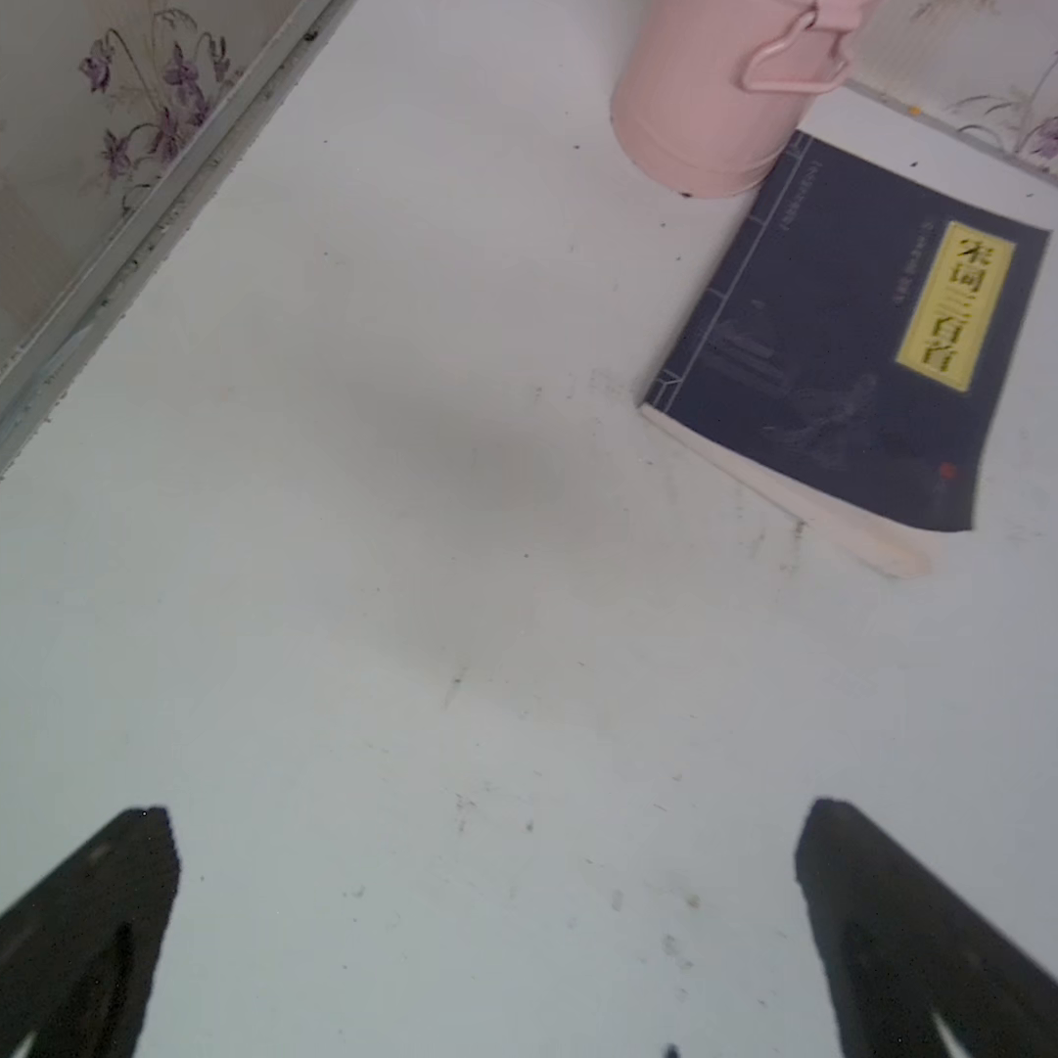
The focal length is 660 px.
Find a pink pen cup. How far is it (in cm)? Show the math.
Position in the image: (732, 57)
Edges: (644, 10), (845, 79)
Apparent size = √((845 - 644)² + (79 - 10)²) = 213 px
Real size ≈ 9.4 cm
Distance = focal length · real size / apparent size = 660 · 9.4 / 213 = 29.1 cm
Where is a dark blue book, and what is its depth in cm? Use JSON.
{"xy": [842, 342], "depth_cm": 31.4}
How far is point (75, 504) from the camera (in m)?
0.262
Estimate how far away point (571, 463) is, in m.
0.290
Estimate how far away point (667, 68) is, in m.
0.303
